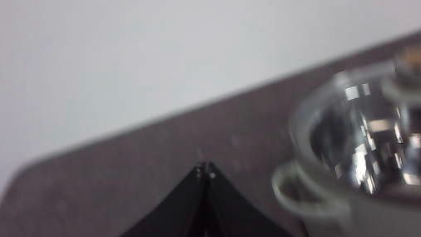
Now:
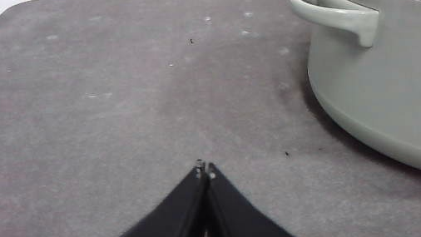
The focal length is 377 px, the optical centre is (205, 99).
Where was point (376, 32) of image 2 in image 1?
[351, 220]
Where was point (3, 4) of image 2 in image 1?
[7, 171]
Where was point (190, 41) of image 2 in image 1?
hidden
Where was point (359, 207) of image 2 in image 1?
out of view
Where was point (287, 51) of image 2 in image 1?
hidden
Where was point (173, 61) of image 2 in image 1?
hidden
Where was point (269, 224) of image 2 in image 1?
on the gripper
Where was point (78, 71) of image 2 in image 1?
out of view
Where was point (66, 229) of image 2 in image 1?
out of view
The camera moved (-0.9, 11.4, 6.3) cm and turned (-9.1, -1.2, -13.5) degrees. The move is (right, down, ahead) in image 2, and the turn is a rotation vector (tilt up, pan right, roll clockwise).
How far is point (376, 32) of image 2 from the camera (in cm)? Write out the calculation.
Same point in image 1: (351, 220)
Lens distortion: small
With the camera's turn undone = (351, 220) rotated by (9.1, 1.2, 13.5) degrees = (329, 188)
Parallax in y = 188 - 32 = 156 px
Pixels from centre = 188 - 99 = 89 px
Depth = (focal length × move down - pixels from centre × move ahead) / parallax = (377 × 11.4 - 89 × 6.3) / 156 = (4297.8 - 560.7) / 156 = 3737.1 / 156 = 24.0 cm
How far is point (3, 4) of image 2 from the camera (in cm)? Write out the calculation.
Same point in image 1: (7, 171)
Lens distortion: small
With the camera's turn undone = (7, 171) rotated by (9.1, 1.2, 13.5) degrees = (14, 64)
Parallax in y = 64 - 4 = 60 px
Pixels from centre = 64 - 99 = -35 px
Depth = (focal length × move down - pixels from centre × move ahead) / parallax = (377 × 11.4 - (-35) × 6.3) / 60 = (4297.8 - (-220.5)) / 60 = 4518.3 / 60 = 75.3 cm
